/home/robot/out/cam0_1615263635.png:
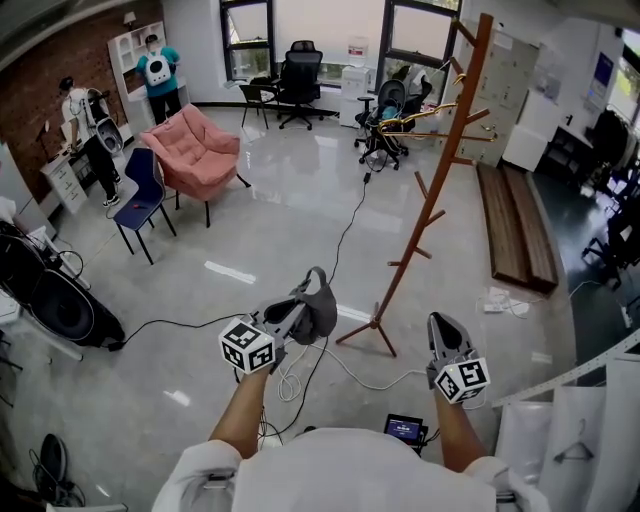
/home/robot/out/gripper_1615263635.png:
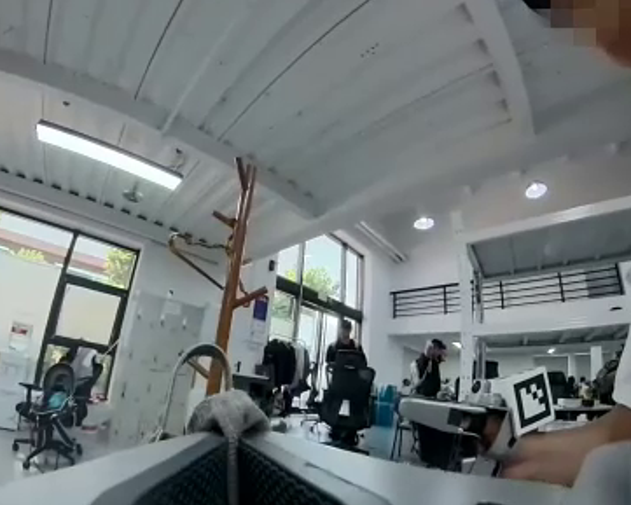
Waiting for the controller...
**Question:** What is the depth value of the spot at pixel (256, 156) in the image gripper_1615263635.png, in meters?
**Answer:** 2.36

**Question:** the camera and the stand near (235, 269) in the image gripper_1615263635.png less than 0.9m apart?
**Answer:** yep

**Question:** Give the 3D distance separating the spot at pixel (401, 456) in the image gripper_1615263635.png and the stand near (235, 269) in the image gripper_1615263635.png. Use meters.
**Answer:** 3.48

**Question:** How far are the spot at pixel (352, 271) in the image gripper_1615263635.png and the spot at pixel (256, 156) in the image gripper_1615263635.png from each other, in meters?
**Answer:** 5.85

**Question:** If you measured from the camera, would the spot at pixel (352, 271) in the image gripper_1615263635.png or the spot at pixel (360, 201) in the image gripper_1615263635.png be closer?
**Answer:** spot at pixel (360, 201) in the image gripper_1615263635.png

